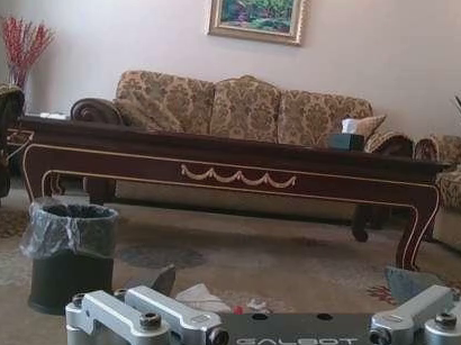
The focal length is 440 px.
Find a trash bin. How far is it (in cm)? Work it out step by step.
Pixel: (69, 238)
Opposite edges: (25, 254), (113, 261)
Apparent size = √((113 - 25)² + (261 - 254)²) = 88 px
True size ≈ 23.1 cm
Depth = focal length · true size / apparent size = 440 · 23.1 / 88 = 115.5 cm
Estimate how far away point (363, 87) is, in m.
3.885
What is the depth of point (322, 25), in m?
3.820
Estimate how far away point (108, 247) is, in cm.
122.6
